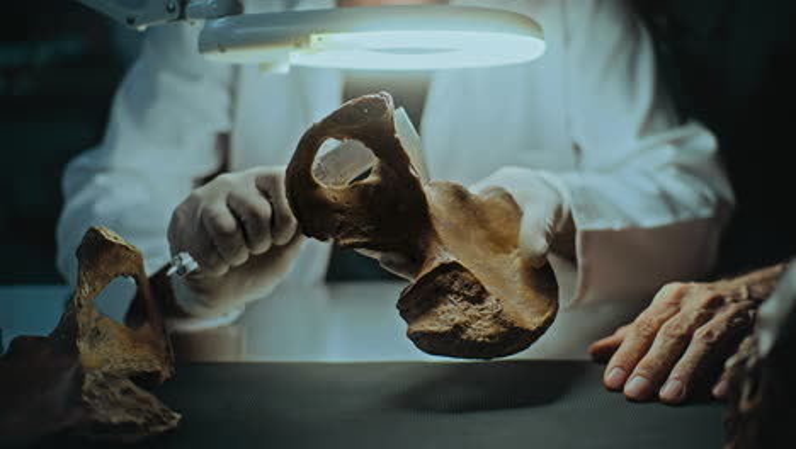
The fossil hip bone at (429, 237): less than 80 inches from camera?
yep
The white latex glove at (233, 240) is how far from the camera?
about 34.7 inches
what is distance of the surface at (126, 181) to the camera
about 46.7 inches
